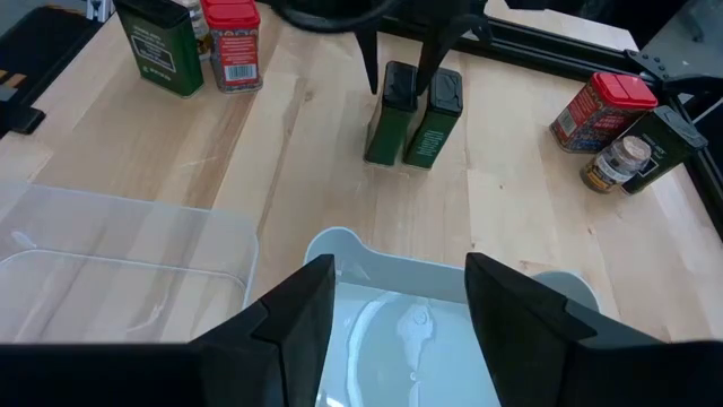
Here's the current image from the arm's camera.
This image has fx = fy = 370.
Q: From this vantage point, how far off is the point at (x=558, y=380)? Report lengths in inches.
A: 2.4 inches
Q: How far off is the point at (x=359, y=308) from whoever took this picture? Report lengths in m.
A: 0.289 meters
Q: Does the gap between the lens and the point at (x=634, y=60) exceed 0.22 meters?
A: Yes
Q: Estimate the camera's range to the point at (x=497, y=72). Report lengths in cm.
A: 49.7 centimeters
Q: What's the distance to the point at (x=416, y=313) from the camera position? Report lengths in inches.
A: 11.6 inches
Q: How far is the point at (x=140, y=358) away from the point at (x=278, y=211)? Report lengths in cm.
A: 29.0 centimeters
